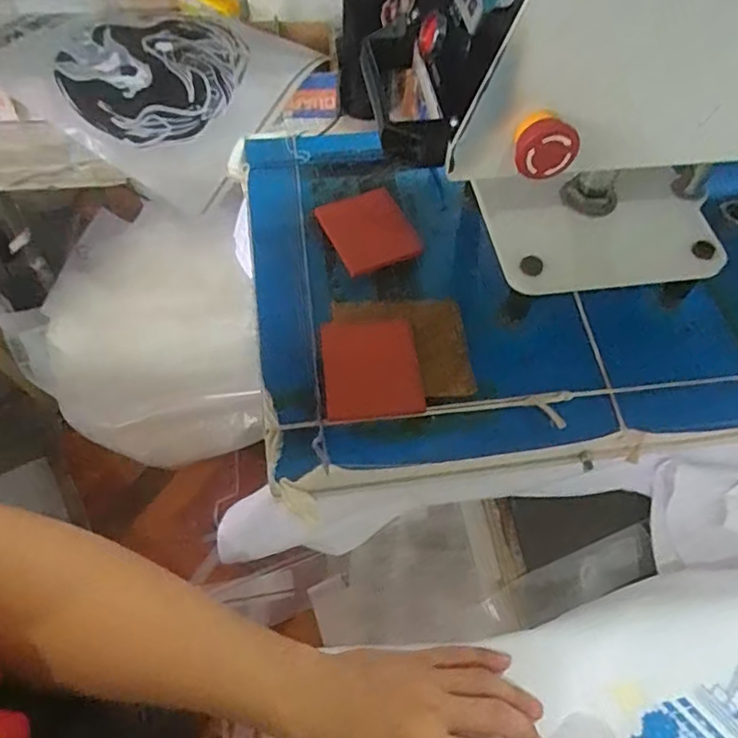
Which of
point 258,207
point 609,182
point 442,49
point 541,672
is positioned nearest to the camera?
point 442,49

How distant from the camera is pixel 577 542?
0.584m

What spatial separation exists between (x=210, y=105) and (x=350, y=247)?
49.5cm

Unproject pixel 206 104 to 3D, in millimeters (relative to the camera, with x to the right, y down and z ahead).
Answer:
(-244, -398, 918)

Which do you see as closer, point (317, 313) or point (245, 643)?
point (245, 643)

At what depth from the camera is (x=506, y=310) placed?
549 mm

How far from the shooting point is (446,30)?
1.283ft

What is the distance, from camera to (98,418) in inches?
46.31

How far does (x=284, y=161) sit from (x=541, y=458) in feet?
1.335

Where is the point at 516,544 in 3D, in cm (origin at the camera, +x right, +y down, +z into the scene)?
(14.0, 16.7, 58.3)

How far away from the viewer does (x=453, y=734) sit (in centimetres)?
38.2

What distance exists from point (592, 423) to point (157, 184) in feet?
2.677

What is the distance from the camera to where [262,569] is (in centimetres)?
137.4

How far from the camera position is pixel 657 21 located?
1.074 feet

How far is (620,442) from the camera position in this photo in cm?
49.4

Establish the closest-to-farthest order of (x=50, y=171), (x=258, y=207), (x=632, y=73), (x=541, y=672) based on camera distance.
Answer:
(x=632, y=73) → (x=541, y=672) → (x=258, y=207) → (x=50, y=171)

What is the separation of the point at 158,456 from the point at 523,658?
1.011m

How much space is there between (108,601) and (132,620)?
0.71 inches

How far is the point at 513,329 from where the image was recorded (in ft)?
1.786

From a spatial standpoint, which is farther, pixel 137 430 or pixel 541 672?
pixel 137 430

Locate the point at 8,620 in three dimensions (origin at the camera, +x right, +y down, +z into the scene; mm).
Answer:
(-186, 129, 315)

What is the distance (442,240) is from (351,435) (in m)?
0.231

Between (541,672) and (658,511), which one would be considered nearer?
(541,672)
